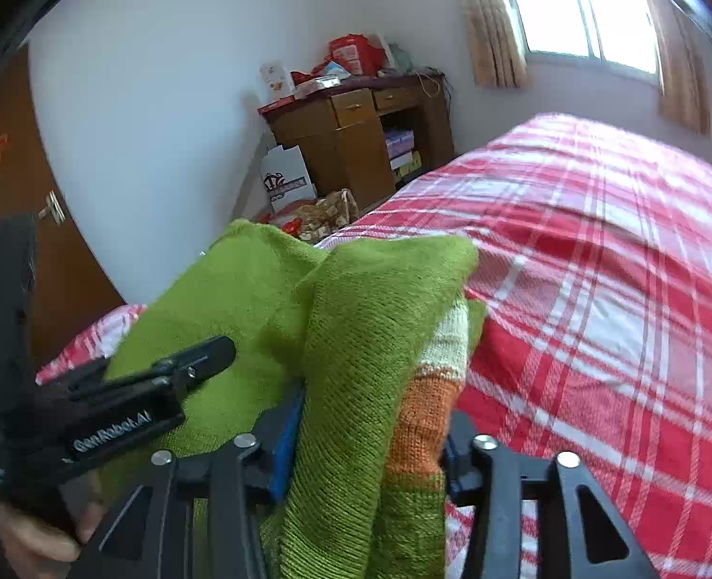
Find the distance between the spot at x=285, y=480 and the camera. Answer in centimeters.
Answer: Maybe 6.9 centimeters.
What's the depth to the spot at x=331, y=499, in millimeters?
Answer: About 64 millimeters from the camera.
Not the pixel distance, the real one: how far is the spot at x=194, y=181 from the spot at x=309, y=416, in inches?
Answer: ~63.6 inches
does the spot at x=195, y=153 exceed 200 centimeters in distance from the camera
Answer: No.
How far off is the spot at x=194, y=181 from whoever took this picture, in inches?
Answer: 51.5 inches.
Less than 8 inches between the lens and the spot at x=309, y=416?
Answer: Yes.
